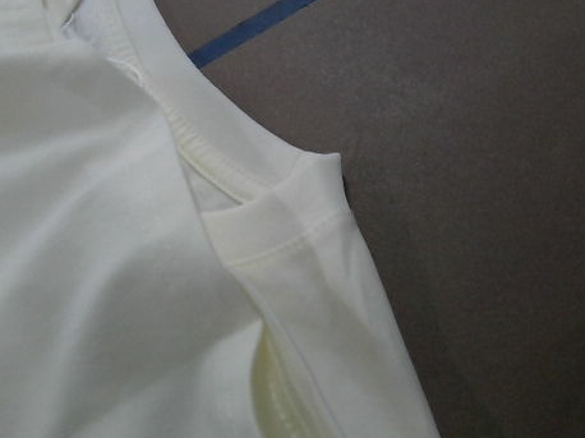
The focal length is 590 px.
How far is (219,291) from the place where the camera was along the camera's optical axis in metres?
0.180

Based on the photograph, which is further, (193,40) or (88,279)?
(193,40)

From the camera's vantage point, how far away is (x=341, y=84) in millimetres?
219

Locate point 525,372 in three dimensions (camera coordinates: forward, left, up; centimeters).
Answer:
(16.7, -6.5, -4.2)

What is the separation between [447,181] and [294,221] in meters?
0.052

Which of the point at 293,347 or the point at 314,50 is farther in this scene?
the point at 314,50

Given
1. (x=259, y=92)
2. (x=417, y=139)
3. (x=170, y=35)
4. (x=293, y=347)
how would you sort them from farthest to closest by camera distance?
(x=170, y=35) → (x=259, y=92) → (x=417, y=139) → (x=293, y=347)

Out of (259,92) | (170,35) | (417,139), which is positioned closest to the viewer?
(417,139)

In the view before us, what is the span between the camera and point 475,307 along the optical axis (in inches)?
6.98

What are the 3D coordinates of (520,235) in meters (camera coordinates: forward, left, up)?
(0.182, -0.069, -0.005)

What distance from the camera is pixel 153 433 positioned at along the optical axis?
0.584 feet

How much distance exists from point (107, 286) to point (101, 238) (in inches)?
0.69

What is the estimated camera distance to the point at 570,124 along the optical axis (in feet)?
0.630

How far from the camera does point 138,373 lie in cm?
18.4

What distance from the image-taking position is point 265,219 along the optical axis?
19.8 centimetres

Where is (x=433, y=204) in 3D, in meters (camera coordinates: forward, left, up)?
(0.193, -0.046, 0.005)

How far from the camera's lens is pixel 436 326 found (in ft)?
0.584

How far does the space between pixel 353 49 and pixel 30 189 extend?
134 millimetres

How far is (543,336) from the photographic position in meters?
0.170

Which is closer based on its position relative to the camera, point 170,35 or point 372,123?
point 372,123

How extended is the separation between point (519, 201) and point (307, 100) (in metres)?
0.083

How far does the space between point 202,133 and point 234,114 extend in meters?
0.014

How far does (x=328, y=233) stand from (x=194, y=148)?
6.8 centimetres
